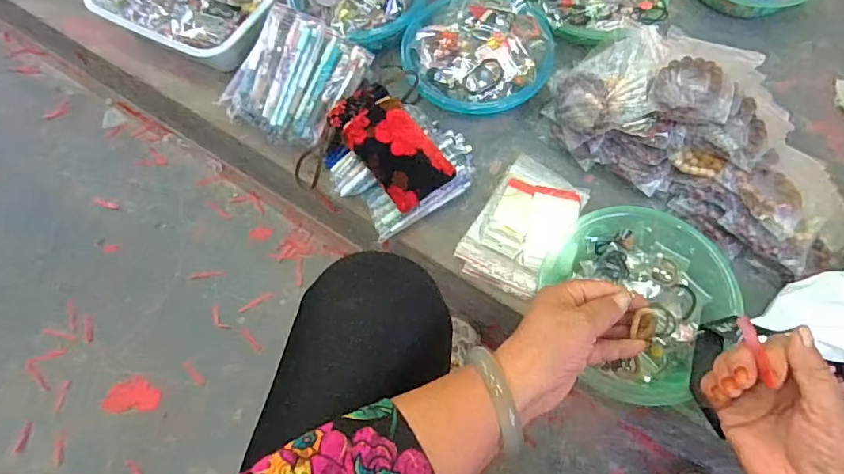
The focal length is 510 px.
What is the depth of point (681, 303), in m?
0.61
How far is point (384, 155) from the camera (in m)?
0.66
